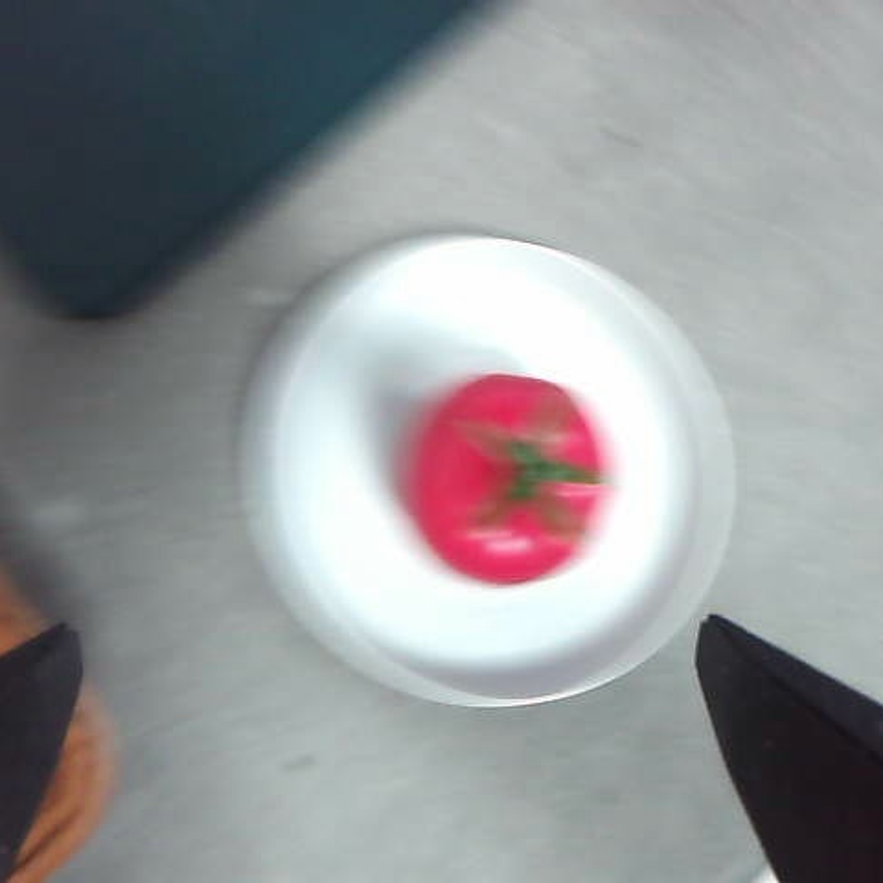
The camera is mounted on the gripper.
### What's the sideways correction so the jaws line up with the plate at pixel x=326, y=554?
2.8 cm left, approximately.

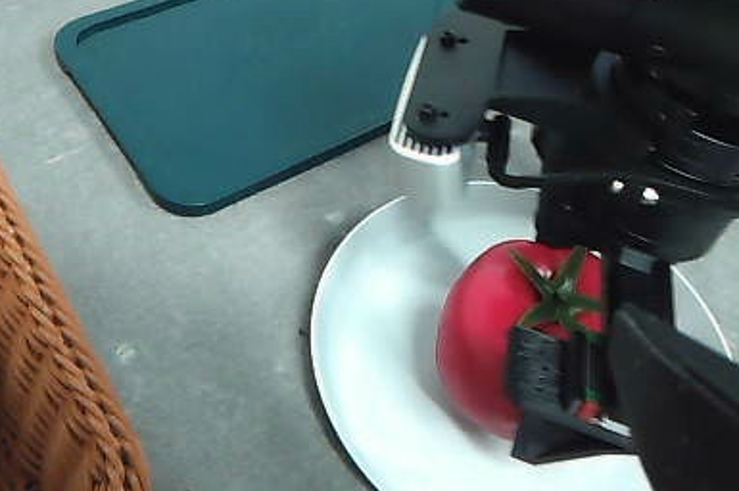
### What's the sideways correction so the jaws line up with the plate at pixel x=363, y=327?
3.2 cm right, approximately.

